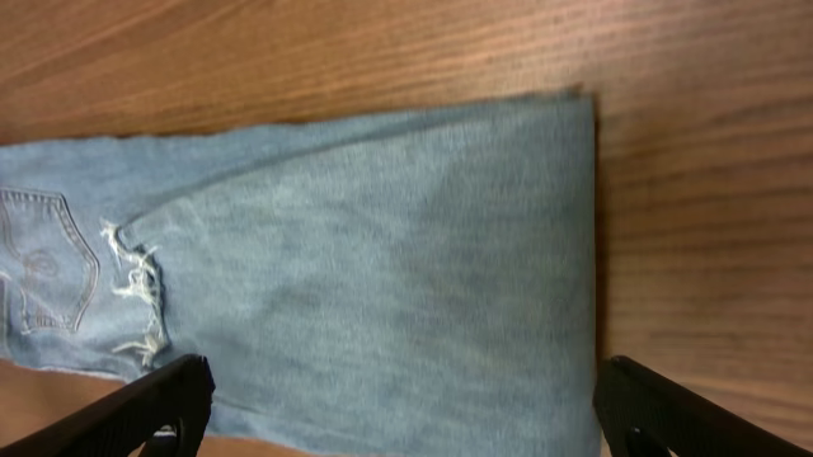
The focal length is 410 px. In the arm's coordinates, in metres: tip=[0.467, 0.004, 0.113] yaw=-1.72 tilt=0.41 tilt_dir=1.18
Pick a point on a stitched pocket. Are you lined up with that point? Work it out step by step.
Stitched pocket: at (48, 264)
Spot straight below the gripper: (496, 229)
Gap right in the picture: about -0.355 m
Gap up in the picture: about -0.076 m
Picture right, in the arm's axes = (cos(yaw), sin(yaw)) = (cos(-1.72), sin(-1.72)) = (-0.149, -0.989)
Picture up, in the arm's axes = (-sin(yaw), cos(yaw)) = (0.989, -0.149)
Move = gap right * picture right + gap up * picture up = -0.355 * (-0.149, -0.989) + (-0.076) * (0.989, -0.149) = (-0.022, 0.362) m
New position = tip + move = (0.467, 0.004) + (-0.022, 0.362) = (0.445, 0.366) m
Length of the move = sqrt((-0.022)^2 + 0.362^2) = 0.363 m
Lined up (within 0.02 m)? 0.363 >= 0.02, so no
